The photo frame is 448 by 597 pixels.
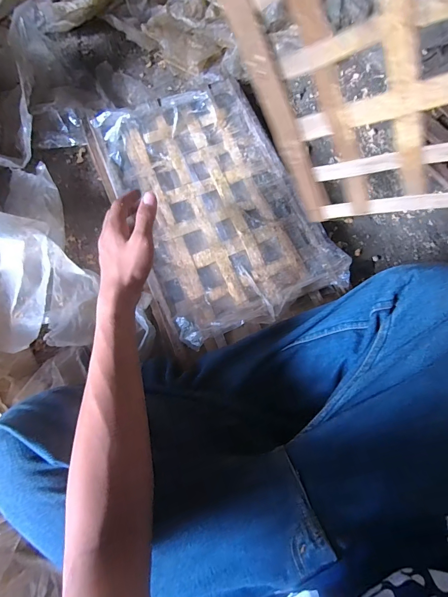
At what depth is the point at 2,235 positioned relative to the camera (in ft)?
1.526

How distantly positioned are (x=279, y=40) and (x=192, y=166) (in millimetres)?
327

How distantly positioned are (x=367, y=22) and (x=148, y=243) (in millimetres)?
292

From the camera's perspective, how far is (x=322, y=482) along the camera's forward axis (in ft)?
1.129

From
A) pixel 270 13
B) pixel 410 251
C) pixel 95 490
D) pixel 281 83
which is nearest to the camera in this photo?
pixel 95 490

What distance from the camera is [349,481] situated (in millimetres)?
343

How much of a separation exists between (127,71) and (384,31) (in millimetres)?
587

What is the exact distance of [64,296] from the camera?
46.5 centimetres

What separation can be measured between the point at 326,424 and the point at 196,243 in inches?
14.63

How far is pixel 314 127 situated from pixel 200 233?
0.879 feet

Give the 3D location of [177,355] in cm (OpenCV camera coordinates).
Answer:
(-7.5, 9.1, 52.4)

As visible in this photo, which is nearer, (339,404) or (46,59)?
(339,404)

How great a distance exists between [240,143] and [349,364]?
47.7cm

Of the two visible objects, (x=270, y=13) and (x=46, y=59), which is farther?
(x=46, y=59)

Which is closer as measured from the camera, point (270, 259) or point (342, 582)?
point (342, 582)

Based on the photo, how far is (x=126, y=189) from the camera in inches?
23.23

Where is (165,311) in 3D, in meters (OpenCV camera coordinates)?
(-0.097, 0.022, 0.541)

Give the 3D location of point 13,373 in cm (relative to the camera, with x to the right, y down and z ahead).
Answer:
(-31.3, 11.1, 48.1)

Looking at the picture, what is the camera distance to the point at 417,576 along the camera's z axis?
27.4 cm

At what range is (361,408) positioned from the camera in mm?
360

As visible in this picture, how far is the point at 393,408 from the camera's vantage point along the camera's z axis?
362 millimetres

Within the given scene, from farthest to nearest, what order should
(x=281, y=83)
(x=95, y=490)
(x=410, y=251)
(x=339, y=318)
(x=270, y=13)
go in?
1. (x=410, y=251)
2. (x=339, y=318)
3. (x=281, y=83)
4. (x=270, y=13)
5. (x=95, y=490)

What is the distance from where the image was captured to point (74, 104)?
2.066 feet
